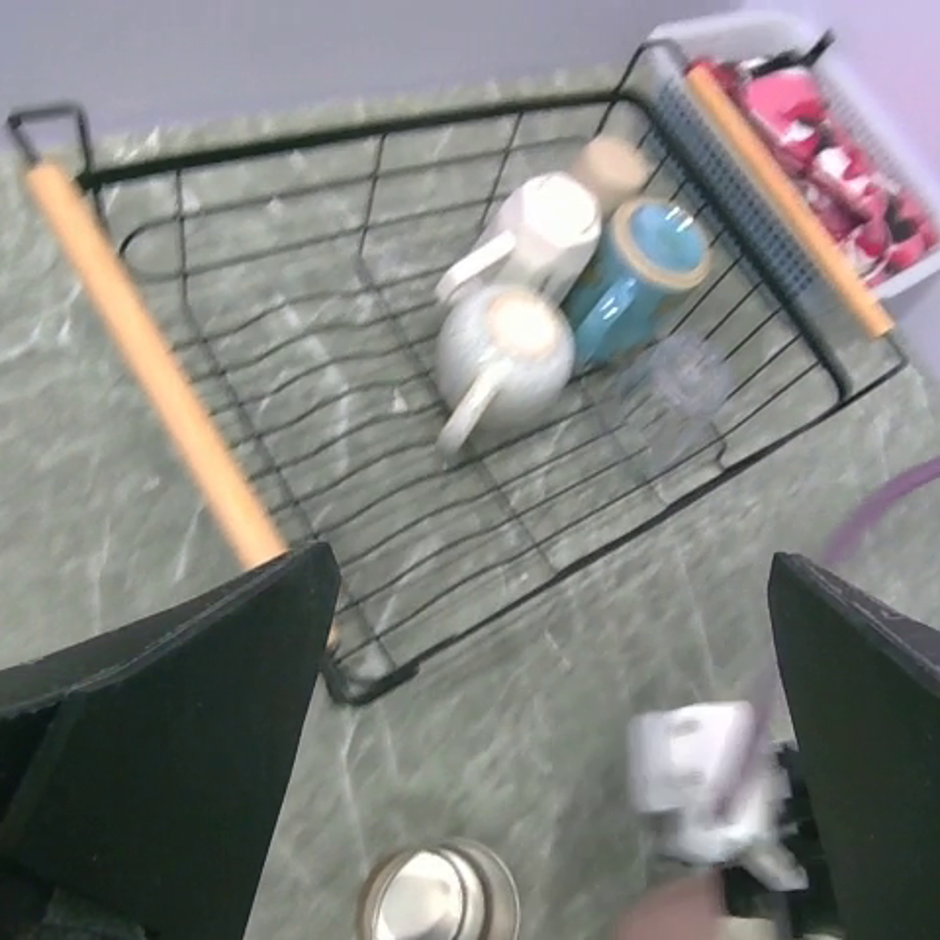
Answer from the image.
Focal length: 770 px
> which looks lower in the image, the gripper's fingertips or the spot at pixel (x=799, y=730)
the spot at pixel (x=799, y=730)
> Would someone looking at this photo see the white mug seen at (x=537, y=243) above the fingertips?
yes
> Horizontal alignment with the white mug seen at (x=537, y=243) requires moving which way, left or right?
left
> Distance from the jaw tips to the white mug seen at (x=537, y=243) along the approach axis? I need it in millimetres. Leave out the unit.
391
